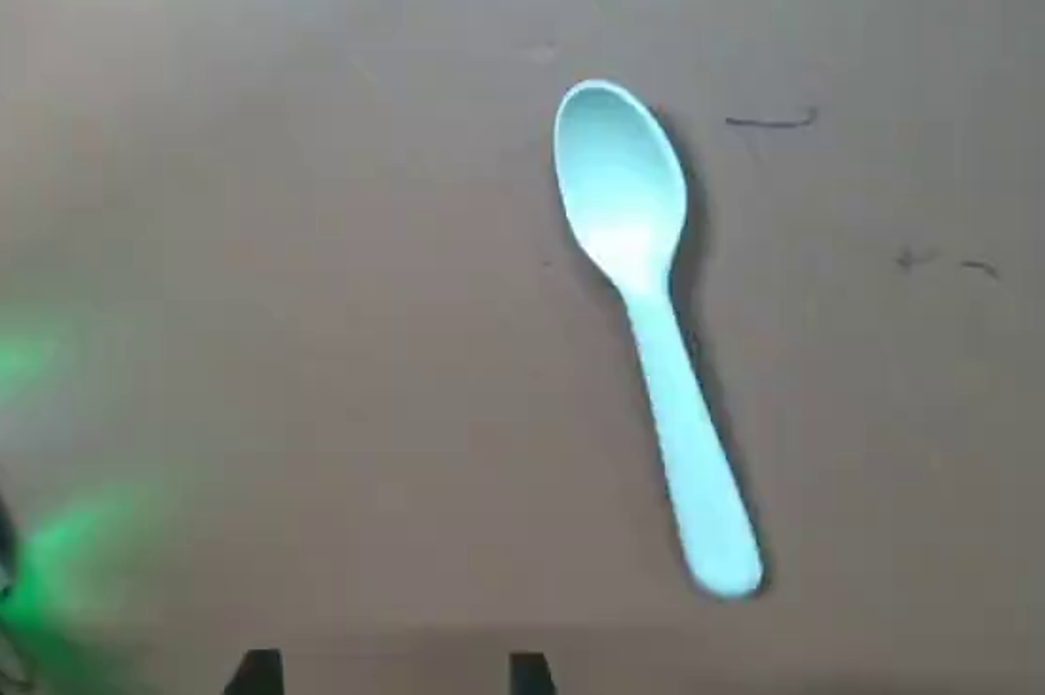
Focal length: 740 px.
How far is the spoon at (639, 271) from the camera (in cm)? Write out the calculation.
Actual size: about 15.8 cm
Edges: (600, 81), (704, 587)
Size in pixels = sqrt((704 - 600)^2 + (587 - 81)^2) = 517 px
Distance = focal length * actual size / size in pixels = 740 * 15.8 / 517 = 22.6 cm
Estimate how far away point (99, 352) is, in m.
0.38
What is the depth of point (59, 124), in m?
0.32
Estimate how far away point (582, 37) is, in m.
0.20
